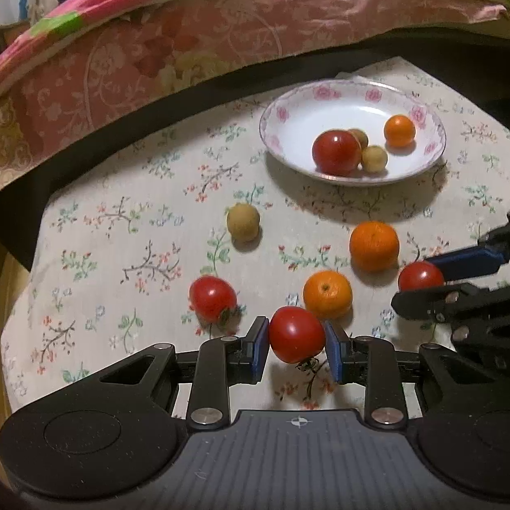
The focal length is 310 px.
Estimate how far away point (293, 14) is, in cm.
30.0
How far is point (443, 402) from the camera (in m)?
0.062
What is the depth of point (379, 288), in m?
0.213
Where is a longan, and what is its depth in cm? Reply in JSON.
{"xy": [243, 222], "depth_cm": 22.9}
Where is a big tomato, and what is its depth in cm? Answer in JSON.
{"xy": [336, 151], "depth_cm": 24.0}
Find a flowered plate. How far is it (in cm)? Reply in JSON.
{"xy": [312, 112], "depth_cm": 32.3}
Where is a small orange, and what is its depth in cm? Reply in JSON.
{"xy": [399, 130], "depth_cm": 26.8}
